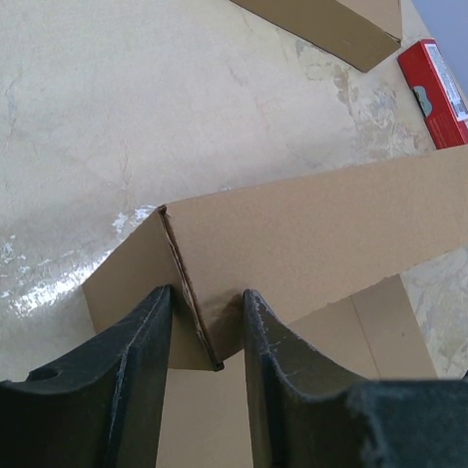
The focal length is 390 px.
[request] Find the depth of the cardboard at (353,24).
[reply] 46.3 cm
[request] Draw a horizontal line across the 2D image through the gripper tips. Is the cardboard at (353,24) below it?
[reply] no
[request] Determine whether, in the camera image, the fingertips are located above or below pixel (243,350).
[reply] above
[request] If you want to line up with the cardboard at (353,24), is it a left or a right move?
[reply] right
